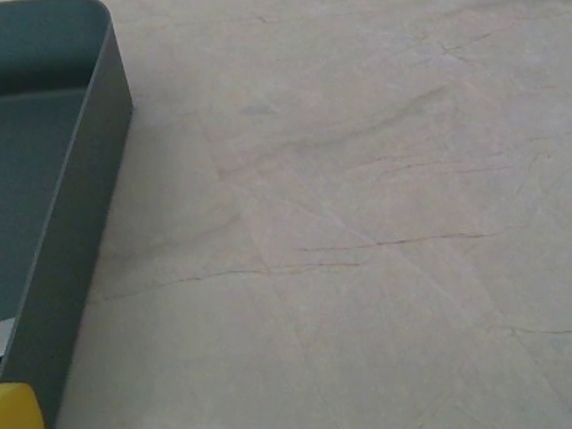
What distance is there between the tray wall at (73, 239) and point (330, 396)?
Around 89 mm
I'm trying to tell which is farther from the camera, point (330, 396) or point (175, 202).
Point (175, 202)
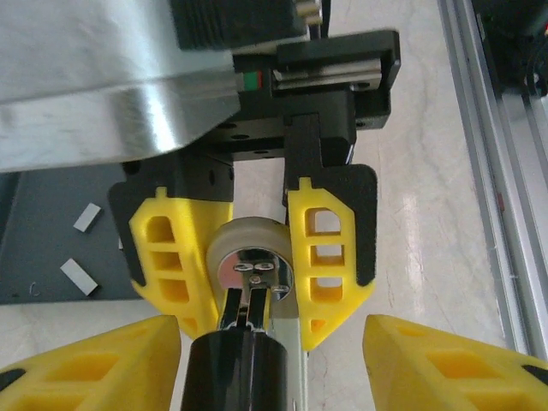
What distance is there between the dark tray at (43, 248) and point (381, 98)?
Around 317 mm
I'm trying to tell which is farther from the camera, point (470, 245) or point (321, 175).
Point (470, 245)
